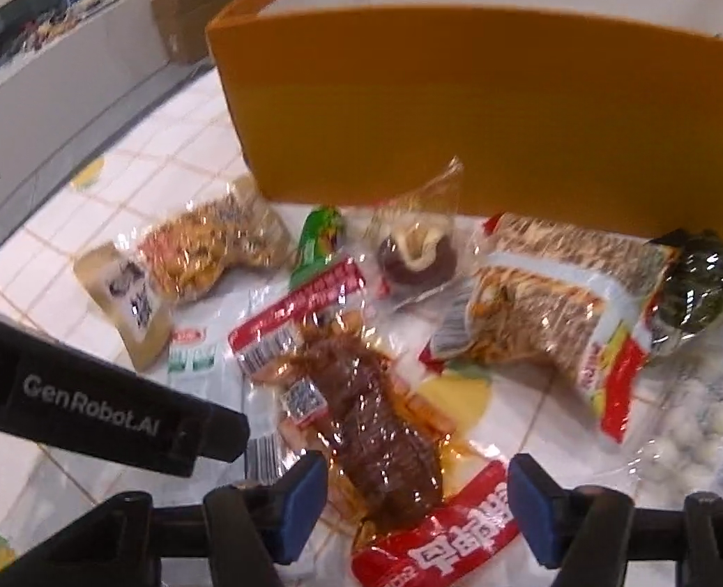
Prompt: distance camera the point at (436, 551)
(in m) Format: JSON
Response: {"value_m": 0.157}

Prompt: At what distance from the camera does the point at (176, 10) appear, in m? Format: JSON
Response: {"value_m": 1.404}

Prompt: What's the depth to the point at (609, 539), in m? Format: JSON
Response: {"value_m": 0.069}

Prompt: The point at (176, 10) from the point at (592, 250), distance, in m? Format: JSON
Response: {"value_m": 1.653}

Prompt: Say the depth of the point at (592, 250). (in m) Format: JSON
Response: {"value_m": 0.178}

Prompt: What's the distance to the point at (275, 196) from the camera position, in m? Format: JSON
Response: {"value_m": 0.294}

